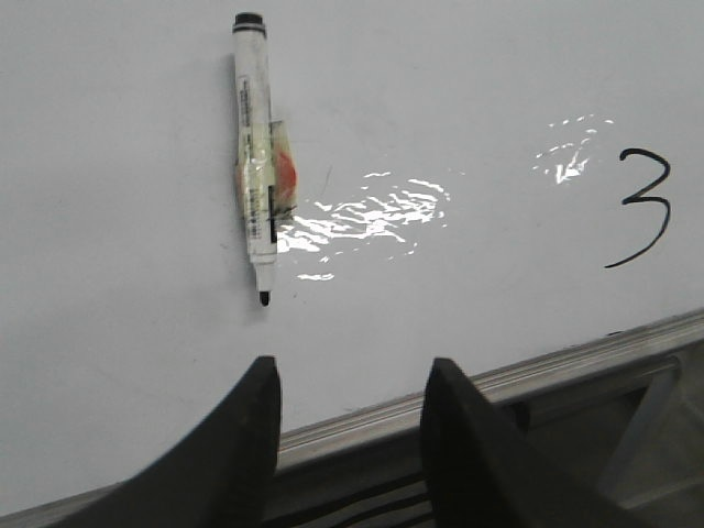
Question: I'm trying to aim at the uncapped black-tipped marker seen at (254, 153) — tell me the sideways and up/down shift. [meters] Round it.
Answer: left 0.04 / up 0.02

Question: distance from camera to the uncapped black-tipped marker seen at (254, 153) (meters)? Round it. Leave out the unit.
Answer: 0.25

